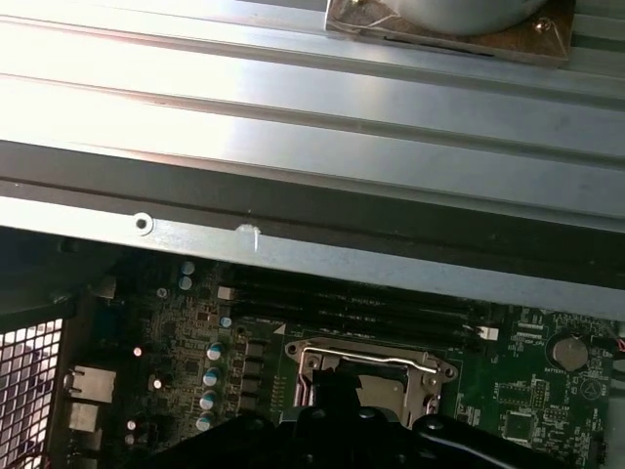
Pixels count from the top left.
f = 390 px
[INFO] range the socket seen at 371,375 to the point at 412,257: 162 millimetres
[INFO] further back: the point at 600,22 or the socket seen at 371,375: The point at 600,22
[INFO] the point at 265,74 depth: 260 millimetres
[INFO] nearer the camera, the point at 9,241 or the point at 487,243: The point at 487,243
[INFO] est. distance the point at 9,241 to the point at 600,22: 356 millimetres
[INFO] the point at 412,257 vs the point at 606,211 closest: The point at 412,257
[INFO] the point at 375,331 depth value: 231 millimetres
